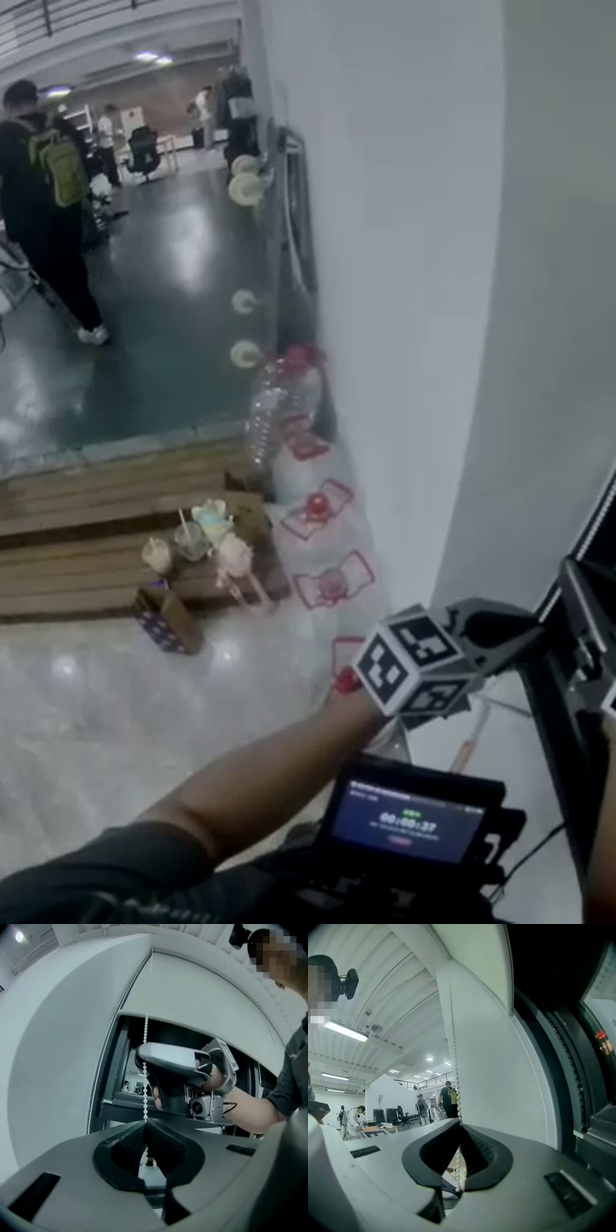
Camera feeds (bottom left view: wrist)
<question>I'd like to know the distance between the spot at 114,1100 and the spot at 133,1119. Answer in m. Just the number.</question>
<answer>0.104</answer>
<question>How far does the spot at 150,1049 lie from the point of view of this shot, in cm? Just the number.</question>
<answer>10.3</answer>
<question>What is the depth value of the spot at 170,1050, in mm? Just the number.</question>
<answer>110</answer>
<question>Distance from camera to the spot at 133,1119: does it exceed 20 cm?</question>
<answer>yep</answer>
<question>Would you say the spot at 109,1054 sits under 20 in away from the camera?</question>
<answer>yep</answer>
